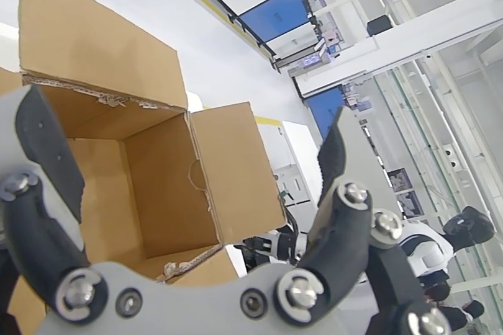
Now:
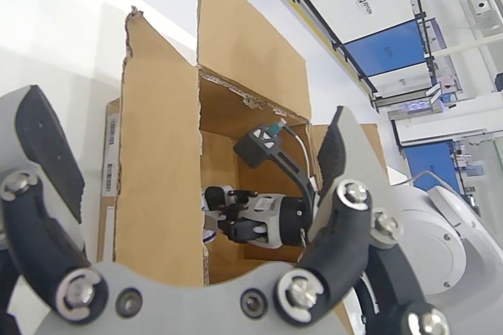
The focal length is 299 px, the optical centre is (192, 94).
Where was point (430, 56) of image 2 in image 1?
[312, 15]
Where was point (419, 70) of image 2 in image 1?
[306, 29]
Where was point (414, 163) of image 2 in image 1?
[316, 110]
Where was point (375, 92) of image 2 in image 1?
[274, 55]
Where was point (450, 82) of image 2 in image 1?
[332, 35]
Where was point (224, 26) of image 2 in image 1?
[54, 29]
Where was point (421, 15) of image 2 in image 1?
out of view
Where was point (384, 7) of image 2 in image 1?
out of view
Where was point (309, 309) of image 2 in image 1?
on the gripper
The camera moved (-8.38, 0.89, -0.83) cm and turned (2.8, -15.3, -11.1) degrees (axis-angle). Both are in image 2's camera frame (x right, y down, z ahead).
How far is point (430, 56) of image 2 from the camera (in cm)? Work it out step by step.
In image 1: (312, 15)
Lens distortion: too large to triangulate
Depth by eye ≈ 419.0 cm
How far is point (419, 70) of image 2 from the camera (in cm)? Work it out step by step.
In image 1: (306, 29)
Lens distortion: too large to triangulate
Depth by eye ≈ 457.3 cm
